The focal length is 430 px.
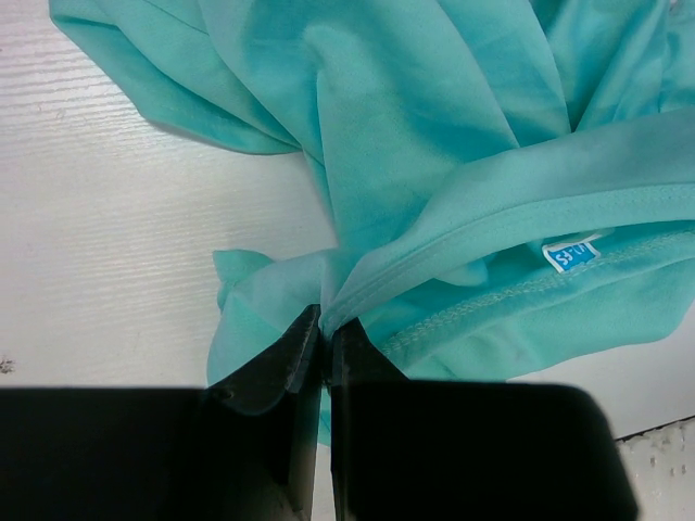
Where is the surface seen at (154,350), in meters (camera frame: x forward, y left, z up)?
(0.224, 0.100, -0.044)

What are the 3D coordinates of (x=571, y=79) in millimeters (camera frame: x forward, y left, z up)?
(223, -122, 100)

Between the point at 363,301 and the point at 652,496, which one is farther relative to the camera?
the point at 652,496

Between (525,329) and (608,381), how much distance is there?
5.98 inches

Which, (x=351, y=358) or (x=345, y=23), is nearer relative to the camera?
(x=351, y=358)

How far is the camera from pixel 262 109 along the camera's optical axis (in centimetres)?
20.3

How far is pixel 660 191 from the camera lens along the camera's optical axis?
0.456ft

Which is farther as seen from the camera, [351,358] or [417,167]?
[417,167]

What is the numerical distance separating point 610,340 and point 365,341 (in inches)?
6.19

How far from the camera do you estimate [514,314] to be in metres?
0.169

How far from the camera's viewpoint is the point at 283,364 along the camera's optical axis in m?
0.090

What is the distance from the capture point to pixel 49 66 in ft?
0.658

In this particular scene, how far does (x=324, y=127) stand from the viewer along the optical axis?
18.7 centimetres

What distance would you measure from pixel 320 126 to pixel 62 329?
0.165m

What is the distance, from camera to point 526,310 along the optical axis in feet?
0.560

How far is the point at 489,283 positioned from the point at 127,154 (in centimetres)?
18.3

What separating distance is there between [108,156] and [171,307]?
3.23 inches

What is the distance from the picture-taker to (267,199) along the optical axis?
0.751 ft

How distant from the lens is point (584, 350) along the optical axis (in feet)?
0.681

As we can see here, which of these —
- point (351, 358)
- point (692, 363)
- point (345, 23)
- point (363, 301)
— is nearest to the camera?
point (351, 358)

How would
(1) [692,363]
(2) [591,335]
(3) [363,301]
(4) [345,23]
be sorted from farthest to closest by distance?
(1) [692,363] → (2) [591,335] → (4) [345,23] → (3) [363,301]

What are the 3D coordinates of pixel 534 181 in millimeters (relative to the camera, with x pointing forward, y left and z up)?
(141, -64, 28)

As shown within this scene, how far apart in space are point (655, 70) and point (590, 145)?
11.7 cm
